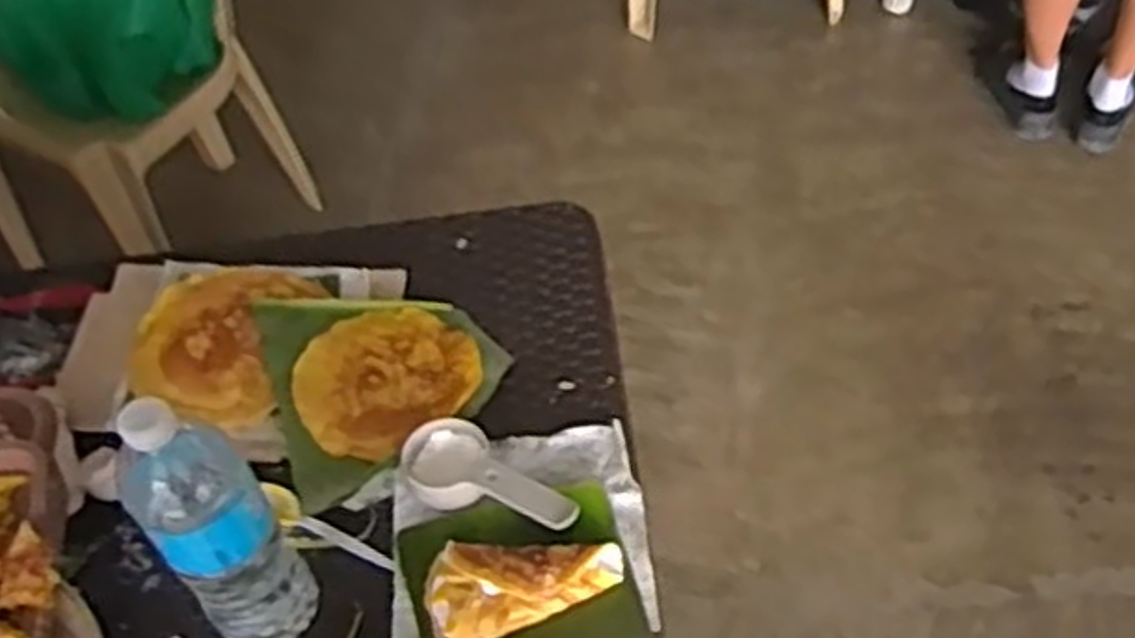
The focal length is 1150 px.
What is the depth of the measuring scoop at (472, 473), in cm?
94.8
